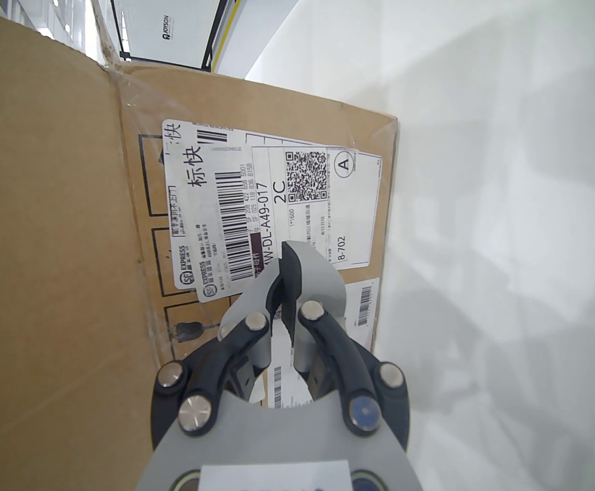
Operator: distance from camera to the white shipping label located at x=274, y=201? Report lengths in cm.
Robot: 12.4 cm
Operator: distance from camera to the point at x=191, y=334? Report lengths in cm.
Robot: 11.5 cm
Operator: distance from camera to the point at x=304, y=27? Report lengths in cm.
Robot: 22.2 cm
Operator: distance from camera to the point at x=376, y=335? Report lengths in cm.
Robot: 19.0 cm
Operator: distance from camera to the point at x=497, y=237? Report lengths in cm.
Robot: 11.3 cm
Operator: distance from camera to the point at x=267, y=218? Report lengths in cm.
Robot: 12.4 cm
